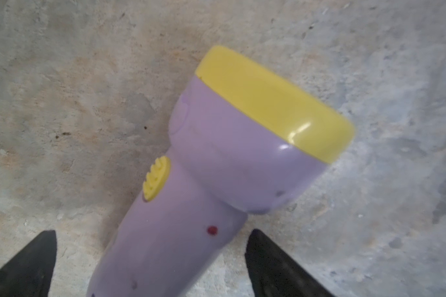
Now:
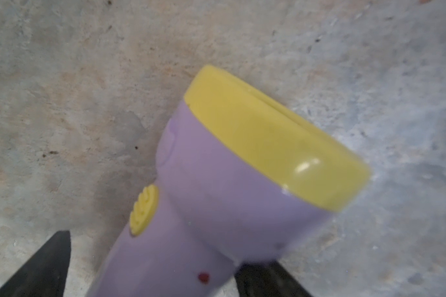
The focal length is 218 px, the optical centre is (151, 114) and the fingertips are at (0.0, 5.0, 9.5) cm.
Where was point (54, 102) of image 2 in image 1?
[68, 85]
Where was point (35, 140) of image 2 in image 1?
[49, 122]
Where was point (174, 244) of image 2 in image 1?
[186, 201]
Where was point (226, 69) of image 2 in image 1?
[232, 49]
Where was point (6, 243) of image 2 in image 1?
[17, 223]
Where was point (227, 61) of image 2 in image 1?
[230, 46]
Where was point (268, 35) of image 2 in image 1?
[267, 23]
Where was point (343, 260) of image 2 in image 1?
[332, 229]
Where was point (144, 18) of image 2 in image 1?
[154, 7]
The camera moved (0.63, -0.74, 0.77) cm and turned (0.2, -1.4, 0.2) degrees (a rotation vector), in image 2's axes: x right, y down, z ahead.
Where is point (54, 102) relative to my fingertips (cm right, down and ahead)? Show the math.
In image 1: (68, 85)
Lens distortion: small
Corrected for the turn = (68, 85) rotated by (-0.2, 1.4, -0.2) degrees = (74, 86)
Disparity in x = 74 - 54 = 20 px
Pixels from centre = 74 - 151 = -77 px
Depth = (focal length × move right - pixels from centre × move ahead) / disparity = (218 × 0.63 - (-77) × 0.77) / 20 = (137.34 - (-59.29)) / 20 = 196.63 / 20 = 9.8 cm
Right of the camera = (x - centre x) × depth / focal length = (54 - 151) × 9.8 / 218 = -4.4 cm
Down from the camera = (y - centre y) × depth / focal length = (102 - 114) × 9.8 / 218 = -0.5 cm
Offset = (right, down, depth) - fingertips = (-4.4, -0.5, 9.8) - (0.0, 5.0, 9.5) = (-4.4, -5.5, 0.3) cm
Would the fingertips close on that exact spot? no
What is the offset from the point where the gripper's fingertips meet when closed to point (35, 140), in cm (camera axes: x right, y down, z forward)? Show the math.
In image 1: (49, 122)
Lens distortion: small
Corrected for the turn = (49, 122) rotated by (-0.2, 1.4, -0.2) degrees = (55, 123)
Disparity in x = 55 - 35 = 20 px
Pixels from centre = 55 - 151 = -96 px
Depth = (focal length × move right - pixels from centre × move ahead) / disparity = (218 × 0.63 - (-96) × 0.77) / 20 = (137.34 - (-73.92)) / 20 = 211.26 / 20 = 10.6 cm
Right of the camera = (x - centre x) × depth / focal length = (35 - 151) × 10.6 / 218 = -5.6 cm
Down from the camera = (y - centre y) × depth / focal length = (140 - 114) × 10.6 / 218 = 1.3 cm
Offset = (right, down, depth) - fingertips = (-5.6, 1.3, 10.6) - (0.0, 5.0, 9.5) = (-5.6, -3.7, 1.1) cm
Would the fingertips close on that exact spot? no
